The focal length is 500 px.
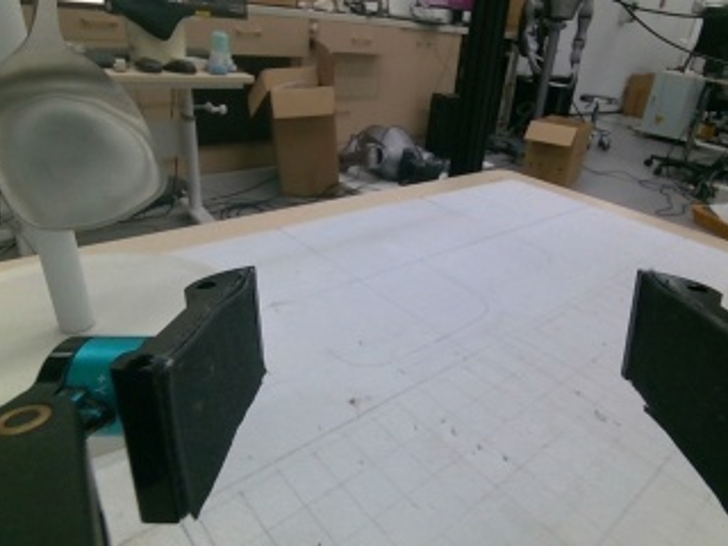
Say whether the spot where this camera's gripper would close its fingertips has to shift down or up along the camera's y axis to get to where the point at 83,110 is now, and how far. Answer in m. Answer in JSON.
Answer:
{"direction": "up", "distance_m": 0.079}

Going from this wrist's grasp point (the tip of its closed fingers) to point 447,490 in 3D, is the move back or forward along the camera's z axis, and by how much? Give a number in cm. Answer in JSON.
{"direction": "forward", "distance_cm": 12.4}

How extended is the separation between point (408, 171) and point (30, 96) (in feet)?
8.19

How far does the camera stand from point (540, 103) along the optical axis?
349.3 cm

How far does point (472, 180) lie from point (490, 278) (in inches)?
14.29

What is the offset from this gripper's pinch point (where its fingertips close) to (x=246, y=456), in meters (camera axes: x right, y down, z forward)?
(-0.075, 0.084, 0.137)

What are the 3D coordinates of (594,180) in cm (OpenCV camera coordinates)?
(152.0, -60.7, 314.6)

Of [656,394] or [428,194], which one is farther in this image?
[428,194]

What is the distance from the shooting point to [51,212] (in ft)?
0.76

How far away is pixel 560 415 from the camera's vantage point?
28.5 centimetres

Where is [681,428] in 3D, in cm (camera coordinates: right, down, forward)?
(5.4, 2.6, 7.9)

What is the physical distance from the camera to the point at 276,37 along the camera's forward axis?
261.5 centimetres

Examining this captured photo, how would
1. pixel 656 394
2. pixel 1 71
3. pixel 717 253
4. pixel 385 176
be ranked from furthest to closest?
pixel 385 176 → pixel 717 253 → pixel 1 71 → pixel 656 394

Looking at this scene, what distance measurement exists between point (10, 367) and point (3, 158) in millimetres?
128

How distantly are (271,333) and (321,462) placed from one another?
118mm

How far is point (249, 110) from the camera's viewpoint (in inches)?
104.04

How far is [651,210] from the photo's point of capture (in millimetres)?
2670

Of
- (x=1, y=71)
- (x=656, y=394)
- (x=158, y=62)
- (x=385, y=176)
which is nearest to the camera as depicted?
(x=656, y=394)

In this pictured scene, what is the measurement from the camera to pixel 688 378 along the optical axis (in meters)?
0.08

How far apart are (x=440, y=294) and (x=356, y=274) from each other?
2.97 inches

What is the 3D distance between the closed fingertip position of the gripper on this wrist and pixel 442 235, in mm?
412

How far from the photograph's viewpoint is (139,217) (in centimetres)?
213.1

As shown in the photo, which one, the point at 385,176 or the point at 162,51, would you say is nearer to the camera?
the point at 162,51

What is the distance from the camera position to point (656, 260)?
1.629ft

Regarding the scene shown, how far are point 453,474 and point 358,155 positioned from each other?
257.8 cm

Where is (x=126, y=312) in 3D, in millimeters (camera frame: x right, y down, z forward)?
(-157, 26, 337)
